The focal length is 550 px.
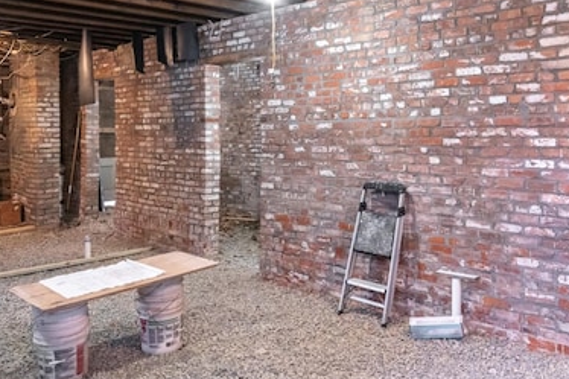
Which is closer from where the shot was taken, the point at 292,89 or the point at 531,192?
the point at 531,192

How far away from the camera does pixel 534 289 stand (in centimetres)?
353

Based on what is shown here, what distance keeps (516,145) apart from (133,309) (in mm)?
3162

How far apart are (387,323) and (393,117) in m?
1.53

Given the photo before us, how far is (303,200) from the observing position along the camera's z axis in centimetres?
497

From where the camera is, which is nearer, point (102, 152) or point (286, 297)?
point (286, 297)

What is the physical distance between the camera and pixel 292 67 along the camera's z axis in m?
4.94

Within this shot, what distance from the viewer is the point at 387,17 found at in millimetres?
4178

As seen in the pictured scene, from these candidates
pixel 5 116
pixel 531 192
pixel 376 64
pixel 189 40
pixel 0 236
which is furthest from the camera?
pixel 5 116

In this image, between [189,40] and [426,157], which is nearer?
[426,157]

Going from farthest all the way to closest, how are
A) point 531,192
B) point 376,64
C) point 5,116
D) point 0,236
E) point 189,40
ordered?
point 5,116 → point 0,236 → point 189,40 → point 376,64 → point 531,192

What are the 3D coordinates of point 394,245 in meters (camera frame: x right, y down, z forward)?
(0.81, 0.41, 4.08)

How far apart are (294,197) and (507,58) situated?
226cm

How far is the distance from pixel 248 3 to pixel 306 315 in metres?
2.86

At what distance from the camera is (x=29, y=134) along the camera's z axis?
26.9 feet

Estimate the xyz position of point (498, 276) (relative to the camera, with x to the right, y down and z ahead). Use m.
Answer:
(1.43, 0.57, 3.70)

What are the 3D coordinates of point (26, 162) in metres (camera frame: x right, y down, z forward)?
(-3.80, -0.43, 8.38)

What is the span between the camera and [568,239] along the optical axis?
3.36 m

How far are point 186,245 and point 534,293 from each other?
3.92 meters

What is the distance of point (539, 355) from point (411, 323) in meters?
0.82

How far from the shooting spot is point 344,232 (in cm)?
467

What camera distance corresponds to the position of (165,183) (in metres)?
6.63

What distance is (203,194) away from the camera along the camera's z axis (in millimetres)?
6116
